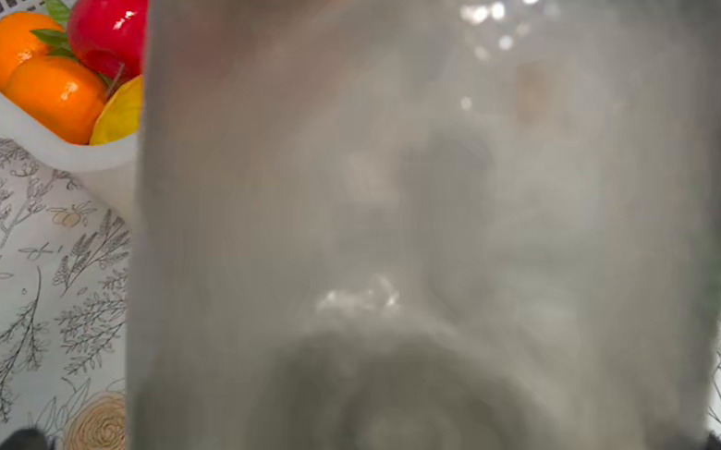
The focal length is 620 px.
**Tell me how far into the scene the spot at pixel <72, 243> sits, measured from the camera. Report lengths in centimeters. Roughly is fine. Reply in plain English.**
Around 39 cm.

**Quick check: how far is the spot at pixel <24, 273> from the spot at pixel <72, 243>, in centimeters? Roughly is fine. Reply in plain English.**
Somewhere around 3 cm.

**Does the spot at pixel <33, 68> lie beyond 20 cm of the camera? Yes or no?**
yes

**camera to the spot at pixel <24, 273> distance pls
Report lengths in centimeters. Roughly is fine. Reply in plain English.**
Looks like 37 cm.

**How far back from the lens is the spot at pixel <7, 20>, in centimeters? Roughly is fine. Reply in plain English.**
The depth is 42 cm.

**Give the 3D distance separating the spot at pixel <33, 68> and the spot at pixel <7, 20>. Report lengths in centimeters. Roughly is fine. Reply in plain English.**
~6 cm

